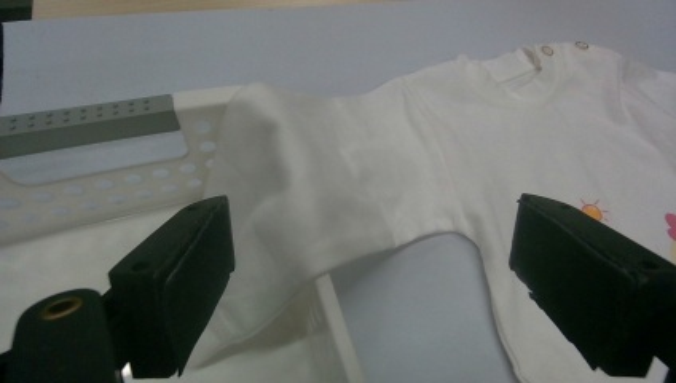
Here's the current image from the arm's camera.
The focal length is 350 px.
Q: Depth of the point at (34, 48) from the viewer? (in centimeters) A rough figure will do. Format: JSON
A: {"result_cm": 25}
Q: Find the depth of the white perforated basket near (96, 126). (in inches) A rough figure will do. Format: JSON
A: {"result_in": 6}
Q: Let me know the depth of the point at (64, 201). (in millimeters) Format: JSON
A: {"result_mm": 180}
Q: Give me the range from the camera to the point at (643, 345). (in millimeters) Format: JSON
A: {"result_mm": 63}
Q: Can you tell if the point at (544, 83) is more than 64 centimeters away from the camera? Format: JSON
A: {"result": false}
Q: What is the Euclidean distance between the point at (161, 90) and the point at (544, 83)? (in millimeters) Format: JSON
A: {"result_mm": 330}
